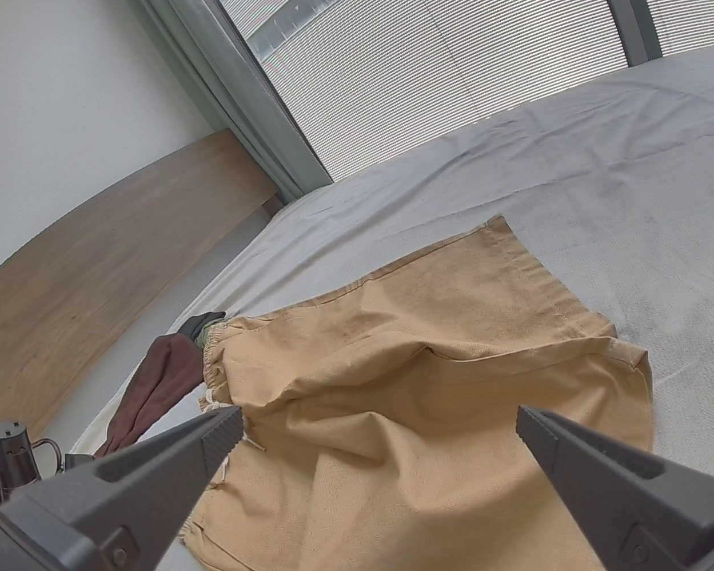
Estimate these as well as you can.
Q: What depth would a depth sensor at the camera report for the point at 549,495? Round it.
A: roughly 13 centimetres
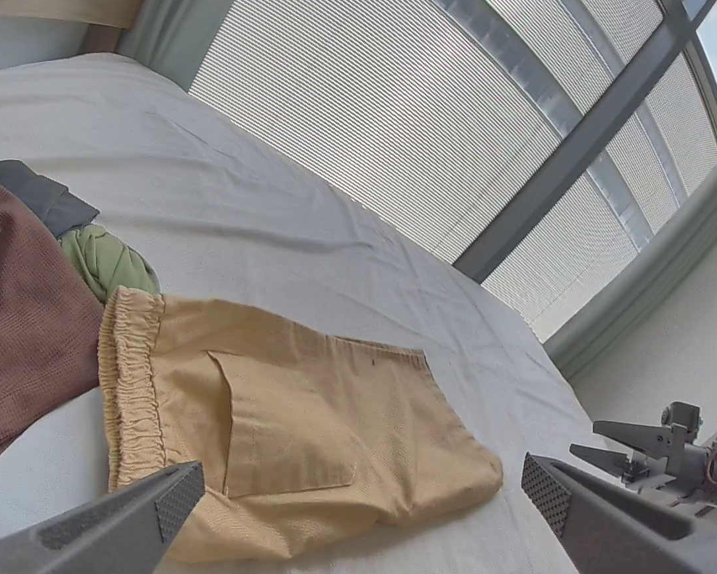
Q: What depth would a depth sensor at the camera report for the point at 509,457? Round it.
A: roughly 51 centimetres
